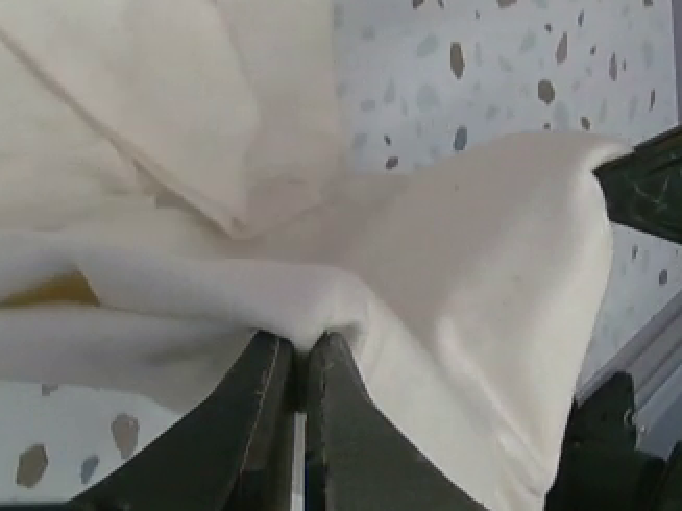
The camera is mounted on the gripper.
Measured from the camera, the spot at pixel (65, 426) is 31.4 centimeters away.
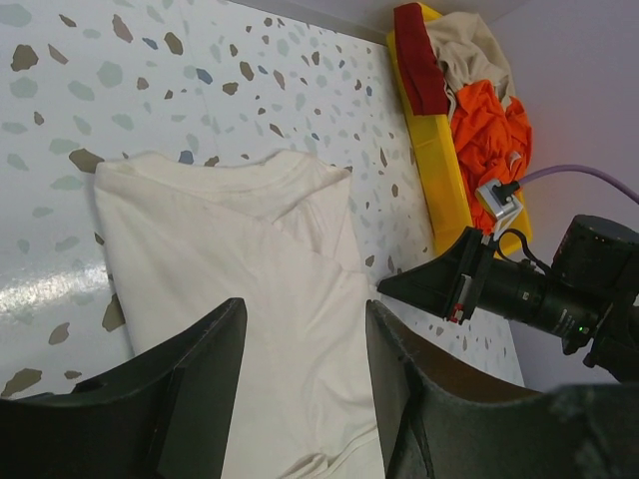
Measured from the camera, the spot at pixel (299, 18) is 43.8 centimeters away.
